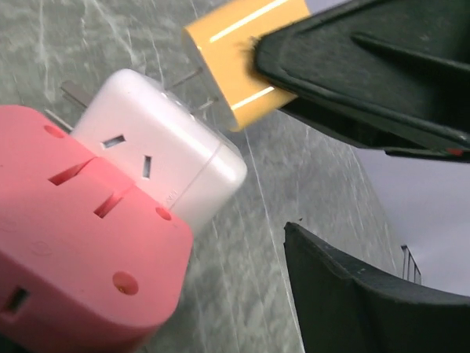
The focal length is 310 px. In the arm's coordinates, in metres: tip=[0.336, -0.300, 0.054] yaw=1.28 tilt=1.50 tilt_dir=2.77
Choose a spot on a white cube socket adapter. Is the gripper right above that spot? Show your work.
White cube socket adapter: pixel (134, 125)
Where the gripper would land: (153, 249)
Offset right in the picture ≈ -0.061 m
Offset up in the picture ≈ 0.004 m
Picture right, in the arm's axes = (cos(yaw), sin(yaw)) = (cos(1.28), sin(1.28)) = (0.287, 0.958)
Picture up, in the arm's axes = (-sin(yaw), cos(yaw)) = (-0.958, 0.287)
Move = offset right × picture right + offset up × picture up = -0.061 × (0.287, 0.958) + 0.004 × (-0.958, 0.287) = (-0.021, -0.057) m
Target = tip + move = (0.336, -0.300) + (-0.021, -0.057) = (0.315, -0.357) m
Length of the move = √((-0.021)² + (-0.057)²) = 0.061 m
Lined up (within 0.02 m)? 0.061 ≥ 0.02, so no
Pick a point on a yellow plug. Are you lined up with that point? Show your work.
Yellow plug: pixel (220, 39)
Where the gripper would land: (153, 249)
Offset right in the picture ≈ -0.051 m, ignoring height (the point only appears right of the landing spot because of the viewpoint)
Offset up in the picture ≈ 0.032 m
Picture right, in the arm's axes = (cos(yaw), sin(yaw)) = (cos(1.28), sin(1.28)) = (0.287, 0.958)
Picture up, in the arm's axes = (-sin(yaw), cos(yaw)) = (-0.958, 0.287)
Move = offset right × picture right + offset up × picture up = -0.051 × (0.287, 0.958) + 0.032 × (-0.958, 0.287) = (-0.045, -0.040) m
Target = tip + move = (0.336, -0.300) + (-0.045, -0.040) = (0.291, -0.340) m
Length of the move = √((-0.045)² + (-0.040)²) = 0.060 m
Lined up (within 0.02 m)? 0.060 ≥ 0.02, so no
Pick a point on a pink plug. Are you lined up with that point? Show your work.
Pink plug: pixel (78, 259)
Where the gripper would land: (153, 249)
Offset right in the picture ≈ -0.070 m
Offset up in the picture ≈ -0.046 m
Picture right, in the arm's axes = (cos(yaw), sin(yaw)) = (cos(1.28), sin(1.28)) = (0.287, 0.958)
Picture up, in the arm's axes = (-sin(yaw), cos(yaw)) = (-0.958, 0.287)
Move = offset right × picture right + offset up × picture up = -0.070 × (0.287, 0.958) + (-0.046) × (-0.958, 0.287) = (0.024, -0.080) m
Target = tip + move = (0.336, -0.300) + (0.024, -0.080) = (0.360, -0.380) m
Length of the move = √(0.024² + (-0.080)²) = 0.084 m
Lined up (within 0.02 m)? 0.084 ≥ 0.02, so no
